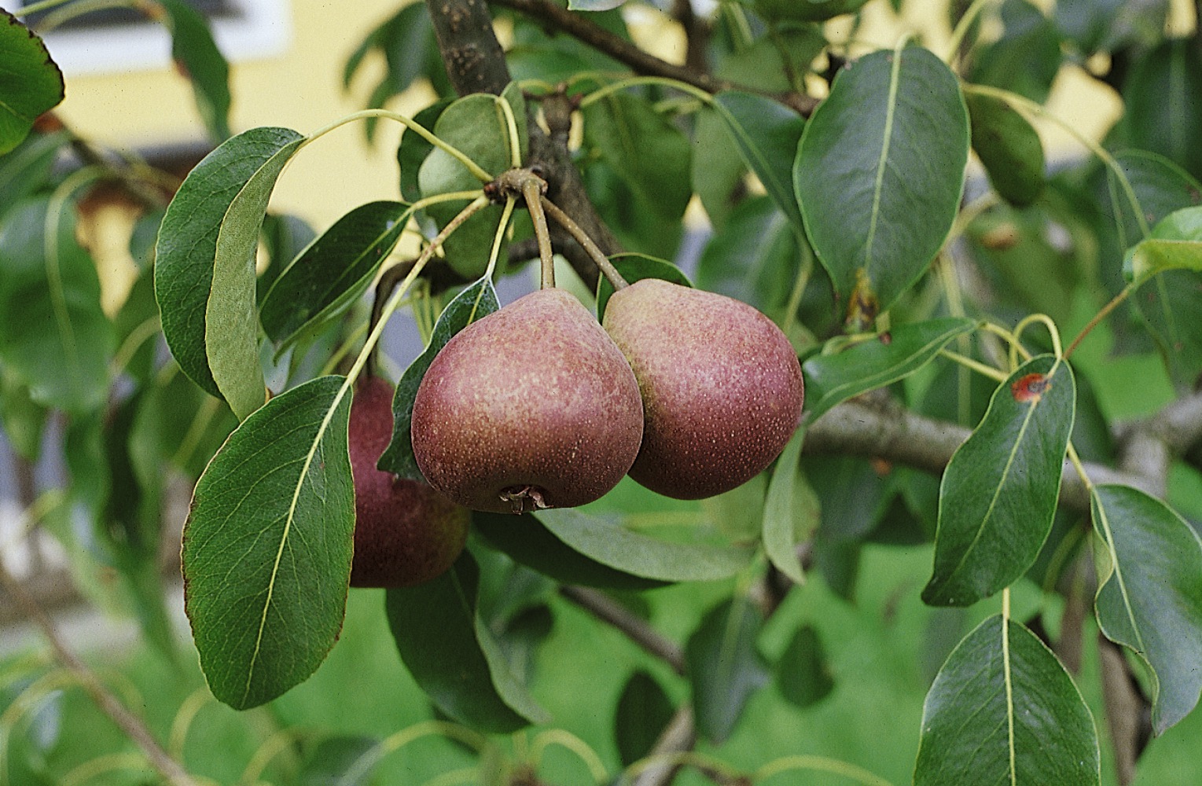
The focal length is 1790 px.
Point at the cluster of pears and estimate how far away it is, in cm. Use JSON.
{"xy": [606, 398], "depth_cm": 46.2}
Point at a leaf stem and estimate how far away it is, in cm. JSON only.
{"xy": [411, 126], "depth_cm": 53.4}
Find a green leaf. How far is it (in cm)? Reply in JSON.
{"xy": [272, 545], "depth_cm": 50.1}
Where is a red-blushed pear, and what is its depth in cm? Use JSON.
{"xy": [527, 409], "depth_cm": 45.9}
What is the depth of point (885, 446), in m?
0.685
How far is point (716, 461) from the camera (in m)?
0.490
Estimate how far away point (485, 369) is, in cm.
46.5
